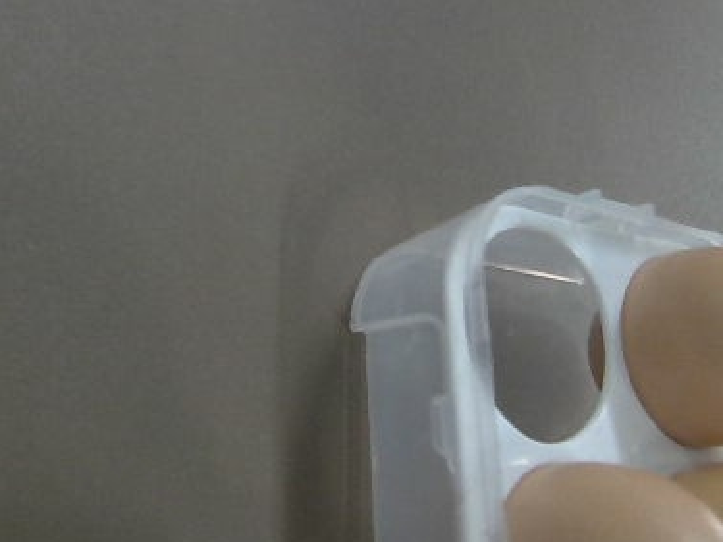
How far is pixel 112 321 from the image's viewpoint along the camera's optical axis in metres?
0.15

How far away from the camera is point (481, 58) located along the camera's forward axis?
0.784ft

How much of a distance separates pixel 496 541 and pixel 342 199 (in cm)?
7.9

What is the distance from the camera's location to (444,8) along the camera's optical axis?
0.23 m

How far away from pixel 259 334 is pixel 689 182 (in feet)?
0.62

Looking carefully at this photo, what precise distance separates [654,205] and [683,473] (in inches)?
4.52

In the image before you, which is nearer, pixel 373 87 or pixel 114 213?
pixel 114 213

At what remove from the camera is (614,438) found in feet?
0.62

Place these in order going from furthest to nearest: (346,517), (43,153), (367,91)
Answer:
(367,91) > (346,517) > (43,153)

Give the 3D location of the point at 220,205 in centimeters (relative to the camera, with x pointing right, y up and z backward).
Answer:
(-2.8, 1.3, -17.4)

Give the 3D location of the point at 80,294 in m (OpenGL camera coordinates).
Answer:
(-0.048, -0.004, -0.152)

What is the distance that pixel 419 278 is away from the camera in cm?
17.8

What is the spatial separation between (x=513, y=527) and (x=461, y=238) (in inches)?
2.18

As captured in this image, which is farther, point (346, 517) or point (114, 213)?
point (346, 517)

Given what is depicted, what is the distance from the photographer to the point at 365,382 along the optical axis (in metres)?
0.19

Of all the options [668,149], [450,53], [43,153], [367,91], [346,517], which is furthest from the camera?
[668,149]

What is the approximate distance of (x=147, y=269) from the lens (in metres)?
0.16

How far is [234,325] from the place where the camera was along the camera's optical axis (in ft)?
0.56

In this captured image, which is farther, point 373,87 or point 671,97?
point 671,97

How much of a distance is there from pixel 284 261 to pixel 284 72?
42mm

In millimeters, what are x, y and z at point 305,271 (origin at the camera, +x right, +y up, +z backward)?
(-12, 0, -186)

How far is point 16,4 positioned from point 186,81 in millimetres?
35

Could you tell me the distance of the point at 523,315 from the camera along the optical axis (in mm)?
229
